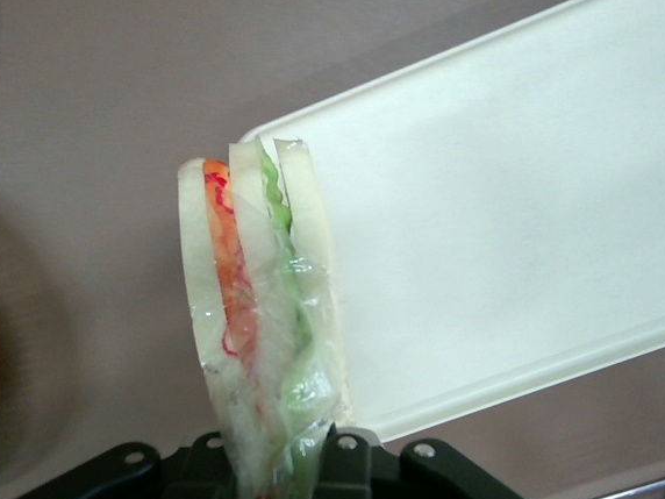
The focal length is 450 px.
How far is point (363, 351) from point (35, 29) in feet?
1.049

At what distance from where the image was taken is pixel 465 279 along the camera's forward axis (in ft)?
1.134

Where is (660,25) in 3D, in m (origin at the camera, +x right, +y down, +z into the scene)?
(0.216, -0.147, 0.307)

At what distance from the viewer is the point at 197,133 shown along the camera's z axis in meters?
0.312

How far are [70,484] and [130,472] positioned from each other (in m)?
0.013

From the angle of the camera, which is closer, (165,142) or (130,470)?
(130,470)

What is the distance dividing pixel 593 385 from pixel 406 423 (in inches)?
6.25

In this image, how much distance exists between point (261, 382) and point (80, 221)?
26.8cm

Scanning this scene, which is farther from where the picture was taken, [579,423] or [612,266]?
[579,423]

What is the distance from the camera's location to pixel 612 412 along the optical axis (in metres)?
0.382

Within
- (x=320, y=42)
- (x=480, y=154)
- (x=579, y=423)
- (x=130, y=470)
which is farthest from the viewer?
(x=579, y=423)

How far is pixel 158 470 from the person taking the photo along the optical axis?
0.349 feet

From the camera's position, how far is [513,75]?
1.018ft

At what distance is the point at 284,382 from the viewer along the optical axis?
119 millimetres

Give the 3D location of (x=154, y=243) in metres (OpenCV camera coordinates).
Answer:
(-0.132, -0.004, 0.330)

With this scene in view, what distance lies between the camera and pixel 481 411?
37.7 cm

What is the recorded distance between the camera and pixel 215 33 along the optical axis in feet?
0.974
